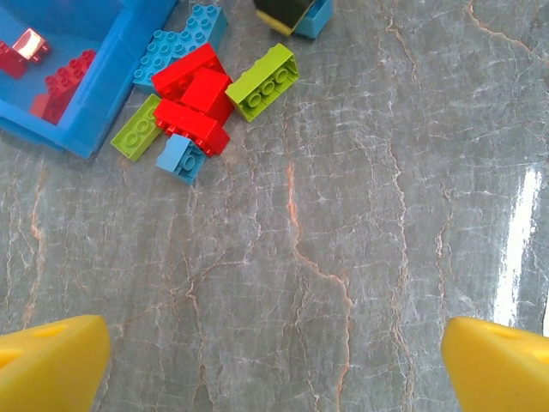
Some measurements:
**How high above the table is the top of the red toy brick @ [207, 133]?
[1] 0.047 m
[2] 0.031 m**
2

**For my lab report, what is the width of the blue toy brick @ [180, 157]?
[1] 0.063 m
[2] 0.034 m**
2

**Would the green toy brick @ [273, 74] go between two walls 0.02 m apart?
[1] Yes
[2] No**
2

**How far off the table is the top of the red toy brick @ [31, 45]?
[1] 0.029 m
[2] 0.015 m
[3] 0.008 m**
1

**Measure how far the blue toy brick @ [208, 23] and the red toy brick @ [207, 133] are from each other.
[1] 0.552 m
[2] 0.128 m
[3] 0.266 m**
2

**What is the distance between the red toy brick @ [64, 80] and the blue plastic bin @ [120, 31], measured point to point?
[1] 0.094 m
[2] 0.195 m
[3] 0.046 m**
1

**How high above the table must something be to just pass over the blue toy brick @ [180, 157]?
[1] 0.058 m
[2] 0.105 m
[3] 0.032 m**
3

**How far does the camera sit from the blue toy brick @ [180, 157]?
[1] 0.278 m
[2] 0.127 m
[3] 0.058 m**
1

